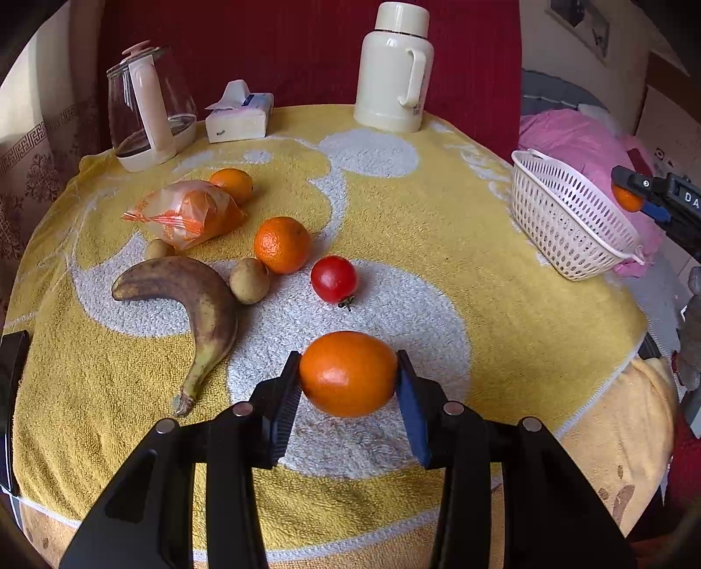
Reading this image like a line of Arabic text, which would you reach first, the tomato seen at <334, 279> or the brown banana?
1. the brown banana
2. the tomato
2
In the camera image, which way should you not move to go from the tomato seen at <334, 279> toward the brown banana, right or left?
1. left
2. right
2
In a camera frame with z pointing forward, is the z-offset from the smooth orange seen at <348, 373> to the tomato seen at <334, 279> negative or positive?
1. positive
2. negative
1
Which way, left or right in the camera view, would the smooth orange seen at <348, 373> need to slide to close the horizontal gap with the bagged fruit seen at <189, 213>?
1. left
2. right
1
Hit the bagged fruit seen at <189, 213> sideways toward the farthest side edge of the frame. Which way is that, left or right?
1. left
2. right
2
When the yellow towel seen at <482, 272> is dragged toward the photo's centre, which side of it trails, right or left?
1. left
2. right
2
